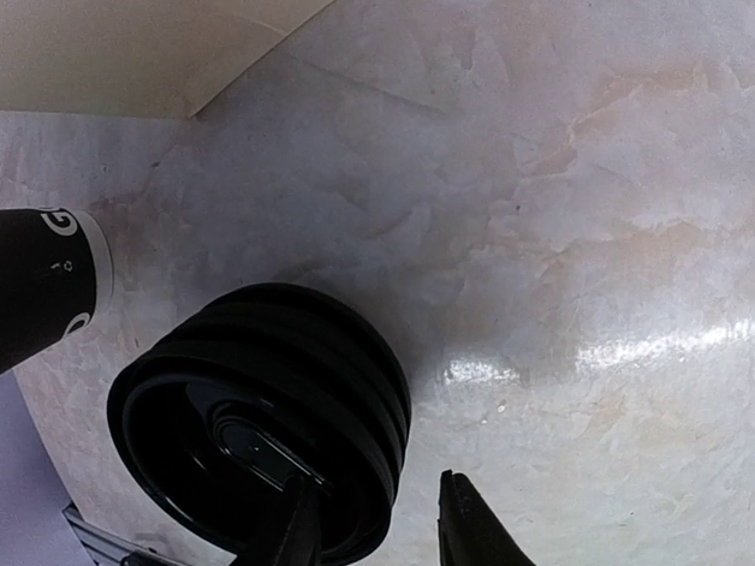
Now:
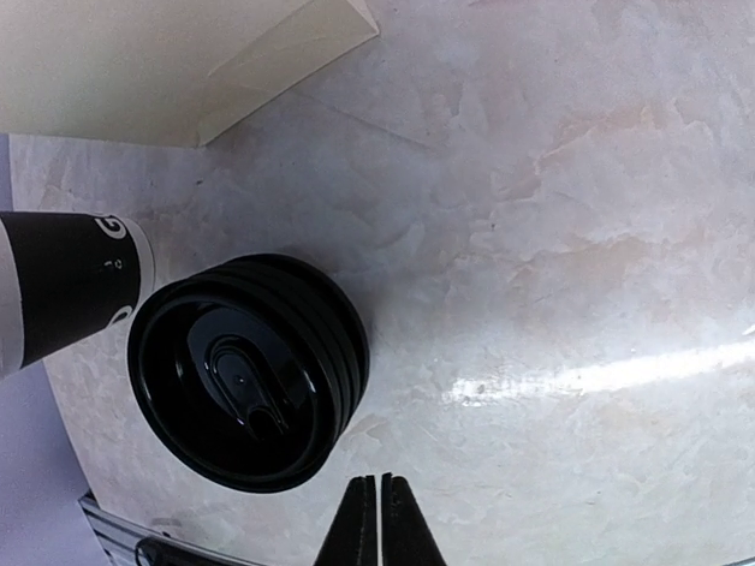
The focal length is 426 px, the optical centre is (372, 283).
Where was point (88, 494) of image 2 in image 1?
[71, 505]
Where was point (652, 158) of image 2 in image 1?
[706, 126]
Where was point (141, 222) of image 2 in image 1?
[96, 215]
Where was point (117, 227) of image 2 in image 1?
[66, 222]
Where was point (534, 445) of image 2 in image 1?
[562, 466]
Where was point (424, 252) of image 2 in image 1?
[431, 242]
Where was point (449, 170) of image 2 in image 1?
[460, 137]
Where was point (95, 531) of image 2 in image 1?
[83, 543]
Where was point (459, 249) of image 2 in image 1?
[475, 237]
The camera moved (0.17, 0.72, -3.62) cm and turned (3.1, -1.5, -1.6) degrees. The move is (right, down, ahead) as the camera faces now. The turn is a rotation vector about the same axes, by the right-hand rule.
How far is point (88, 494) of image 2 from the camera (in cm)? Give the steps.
In image 1: (71, 505)
Lens distortion: too large to triangulate
Depth ≈ 35.2 cm
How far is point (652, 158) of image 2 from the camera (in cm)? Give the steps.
In image 1: (706, 126)
Lens distortion: too large to triangulate
Depth ≈ 13.5 cm
